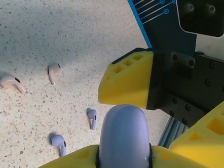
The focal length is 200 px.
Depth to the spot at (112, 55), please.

46.1 centimetres.

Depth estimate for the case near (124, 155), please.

6.8 centimetres.

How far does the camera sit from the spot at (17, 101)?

24.3 centimetres.

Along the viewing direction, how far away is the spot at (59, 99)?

29.5 centimetres.

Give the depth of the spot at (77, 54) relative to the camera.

36.1 centimetres.

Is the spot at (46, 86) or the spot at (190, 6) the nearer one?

The spot at (190, 6).

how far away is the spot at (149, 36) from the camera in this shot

73.6 centimetres.

